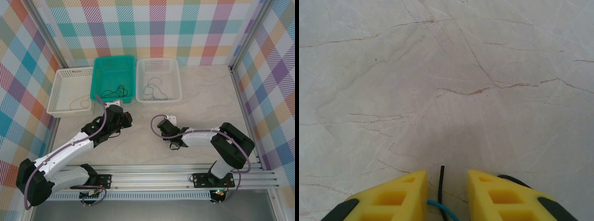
Of the two, the point at [383, 154] and the point at [503, 192], the one nearest the camera is the point at [503, 192].
The distance from the point at [477, 183] to the point at [503, 192] is 1.0 centimetres.
For the point at [312, 105] versus the point at [477, 183], the deeper object is the point at [312, 105].
Relative to the camera, the point at [446, 142] sits at a depth of 9.9 centimetres.
Looking through the camera, the point at [335, 59] is about 11.1 centimetres away.
The point at [519, 100] is at a depth of 10.1 centimetres.
distance from the point at [312, 105] to the point at [446, 142] is roughly 8.2 centimetres
